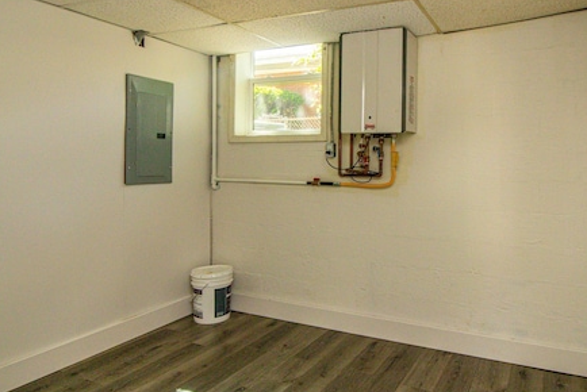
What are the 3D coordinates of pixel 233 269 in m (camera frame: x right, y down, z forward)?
(-0.54, 0.67, 4.21)

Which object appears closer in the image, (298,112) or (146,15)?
(146,15)

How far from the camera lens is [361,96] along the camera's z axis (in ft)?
10.9

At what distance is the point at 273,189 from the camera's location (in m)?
4.04

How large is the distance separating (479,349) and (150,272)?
2543 millimetres

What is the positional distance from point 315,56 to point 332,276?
183cm

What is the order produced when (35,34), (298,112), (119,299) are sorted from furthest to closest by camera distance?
(298,112) → (119,299) → (35,34)

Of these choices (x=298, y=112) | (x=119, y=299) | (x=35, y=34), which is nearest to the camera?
(x=35, y=34)

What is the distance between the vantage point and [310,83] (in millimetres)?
4013

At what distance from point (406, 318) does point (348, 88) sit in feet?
5.74

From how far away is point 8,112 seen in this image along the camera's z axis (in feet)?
9.05

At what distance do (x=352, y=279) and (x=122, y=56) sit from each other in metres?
2.37

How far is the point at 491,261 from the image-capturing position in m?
3.14

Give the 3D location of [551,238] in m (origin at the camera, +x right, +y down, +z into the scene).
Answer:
(1.66, 0.28, 2.94)

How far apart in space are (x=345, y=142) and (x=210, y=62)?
1.49 meters

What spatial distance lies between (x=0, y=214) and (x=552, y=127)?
11.0 ft

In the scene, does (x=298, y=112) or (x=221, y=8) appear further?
(x=298, y=112)

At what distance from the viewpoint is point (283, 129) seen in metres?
4.16

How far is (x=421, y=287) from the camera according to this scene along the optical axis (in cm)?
339

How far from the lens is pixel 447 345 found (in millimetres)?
3255

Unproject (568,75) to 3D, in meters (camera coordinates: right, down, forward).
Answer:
(1.71, -0.75, 2.91)

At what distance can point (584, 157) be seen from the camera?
2845 millimetres
